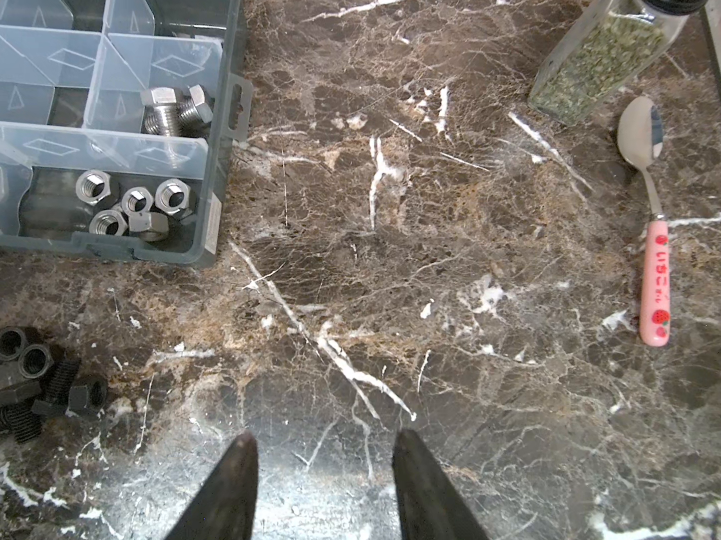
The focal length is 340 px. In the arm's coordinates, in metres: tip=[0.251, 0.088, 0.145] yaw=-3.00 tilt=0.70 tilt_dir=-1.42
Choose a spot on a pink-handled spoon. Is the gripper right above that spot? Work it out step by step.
Pink-handled spoon: at (641, 125)
Where the gripper would land: (325, 387)
Gap right in the image ~ 0.244 m
Gap up in the image ~ 0.180 m
Image right, in the arm's axes = (cos(yaw), sin(yaw)) = (cos(-3.00), sin(-3.00)) = (-0.990, -0.141)
Image up, in the arm's axes = (-sin(yaw), cos(yaw)) = (0.141, -0.990)
Move = gap right * image right + gap up * image up = 0.244 * (-0.990, -0.141) + 0.180 * (0.141, -0.990) = (-0.216, -0.213) m
New position = tip + move = (0.251, 0.088) + (-0.216, -0.213) = (0.035, -0.125) m
Distance to move = sqrt((-0.216)**2 + (-0.213)**2) = 0.303 m
Lined up (within 0.02 m)? 0.303 >= 0.02, so no
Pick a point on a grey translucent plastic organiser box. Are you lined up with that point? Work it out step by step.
Grey translucent plastic organiser box: at (2, 53)
Where the gripper would land: (325, 387)
Gap right in the image ~ -0.211 m
Gap up in the image ~ 0.201 m
Image right, in the arm's axes = (cos(yaw), sin(yaw)) = (cos(-3.00), sin(-3.00)) = (-0.990, -0.141)
Image up, in the arm's axes = (-sin(yaw), cos(yaw)) = (0.141, -0.990)
Move = gap right * image right + gap up * image up = -0.211 * (-0.990, -0.141) + 0.201 * (0.141, -0.990) = (0.237, -0.169) m
New position = tip + move = (0.251, 0.088) + (0.237, -0.169) = (0.488, -0.081) m
Distance to move = sqrt(0.237**2 + (-0.169)**2) = 0.291 m
Lined up (within 0.02 m)? 0.291 >= 0.02, so no
